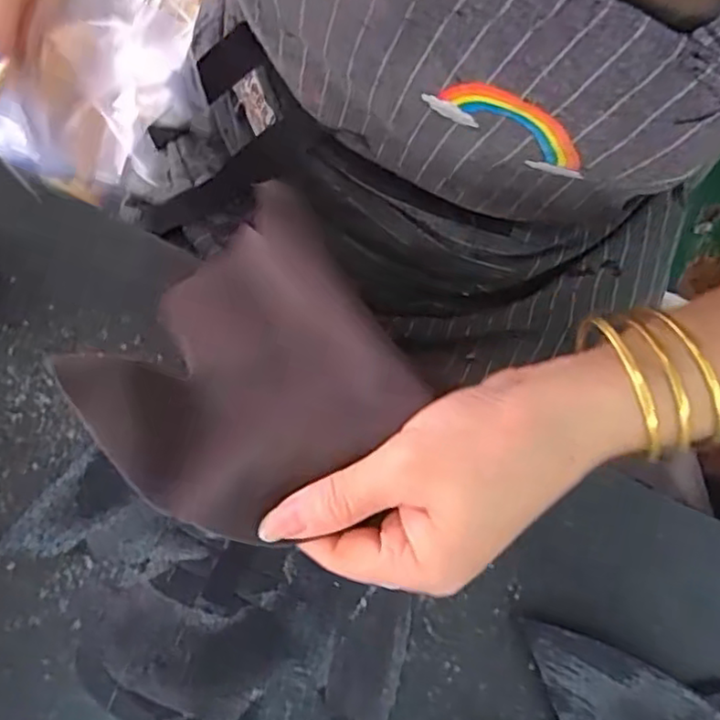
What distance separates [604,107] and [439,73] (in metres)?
0.06

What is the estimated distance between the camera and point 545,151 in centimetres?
23.4

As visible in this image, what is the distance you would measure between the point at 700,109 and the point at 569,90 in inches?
1.50

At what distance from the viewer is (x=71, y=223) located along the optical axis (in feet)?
1.10

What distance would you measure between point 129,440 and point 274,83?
0.784ft

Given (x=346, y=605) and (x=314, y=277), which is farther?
(x=346, y=605)

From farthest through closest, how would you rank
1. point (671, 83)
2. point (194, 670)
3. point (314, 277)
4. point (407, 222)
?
point (407, 222), point (194, 670), point (314, 277), point (671, 83)

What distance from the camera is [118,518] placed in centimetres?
31.8

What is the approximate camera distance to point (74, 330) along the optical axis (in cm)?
33.3

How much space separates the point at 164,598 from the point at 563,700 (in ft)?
0.65

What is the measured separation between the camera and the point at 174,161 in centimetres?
44.9

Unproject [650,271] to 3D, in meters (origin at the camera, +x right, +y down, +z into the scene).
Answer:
(0.177, -0.054, 0.394)

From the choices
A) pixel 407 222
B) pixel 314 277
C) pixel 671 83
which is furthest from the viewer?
pixel 407 222

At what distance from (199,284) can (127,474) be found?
0.336 feet

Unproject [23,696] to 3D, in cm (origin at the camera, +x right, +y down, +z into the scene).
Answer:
(-16.2, 16.2, 31.0)

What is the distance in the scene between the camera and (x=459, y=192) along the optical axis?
32.8 centimetres

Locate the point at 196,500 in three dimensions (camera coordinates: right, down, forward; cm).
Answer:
(-6.1, 5.2, 24.1)

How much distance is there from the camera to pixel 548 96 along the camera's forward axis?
0.21m

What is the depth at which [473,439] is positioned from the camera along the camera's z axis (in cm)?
21.1

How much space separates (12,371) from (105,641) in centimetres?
14.2

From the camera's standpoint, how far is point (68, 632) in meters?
0.31

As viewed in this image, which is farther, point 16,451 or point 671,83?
point 16,451

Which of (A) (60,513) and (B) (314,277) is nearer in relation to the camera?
(B) (314,277)
